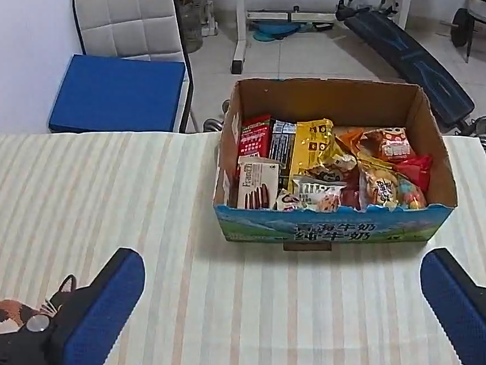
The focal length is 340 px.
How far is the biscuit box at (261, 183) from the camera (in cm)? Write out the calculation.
Real span ≈ 5.9 cm
Endpoints: (238, 183), (278, 184)
Apparent span = √((278 − 238)² + (184 − 183)²) = 40 px
Distance from the camera = focal length × real span ÷ apparent span = 340 × 5.9 ÷ 40 = 50.2 cm
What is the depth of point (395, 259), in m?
0.483
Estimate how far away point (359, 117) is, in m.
0.613
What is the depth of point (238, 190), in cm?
50.5
